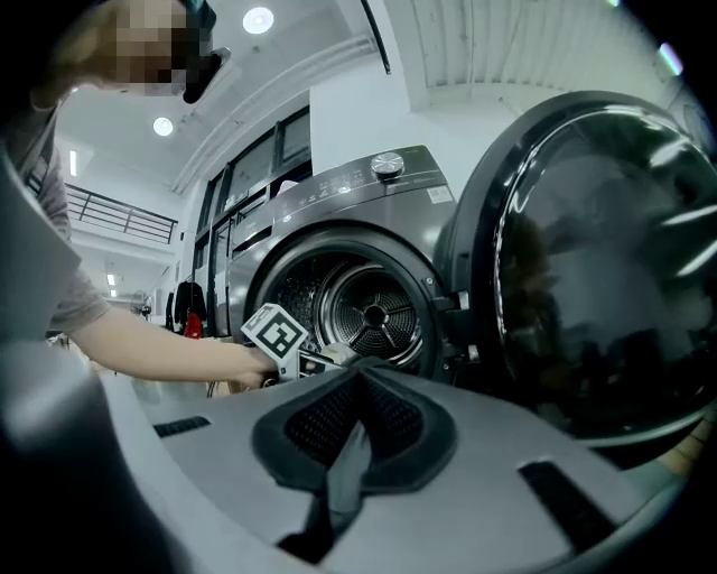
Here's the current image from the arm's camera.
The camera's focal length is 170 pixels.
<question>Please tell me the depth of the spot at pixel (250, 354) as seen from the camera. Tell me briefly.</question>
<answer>Roughly 8.8 inches from the viewpoint.</answer>
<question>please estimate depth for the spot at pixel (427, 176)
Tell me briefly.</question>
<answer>It's about 10.9 inches away.</answer>
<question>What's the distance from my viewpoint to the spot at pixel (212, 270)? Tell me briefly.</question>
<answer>Depth: 98.8 inches.</answer>
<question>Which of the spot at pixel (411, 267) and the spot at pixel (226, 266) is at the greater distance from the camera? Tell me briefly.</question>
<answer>The farther one is the spot at pixel (226, 266).</answer>
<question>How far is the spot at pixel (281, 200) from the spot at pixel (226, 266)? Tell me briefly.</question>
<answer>~107.1 inches</answer>
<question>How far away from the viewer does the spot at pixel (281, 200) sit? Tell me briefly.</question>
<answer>Around 14.7 inches.</answer>
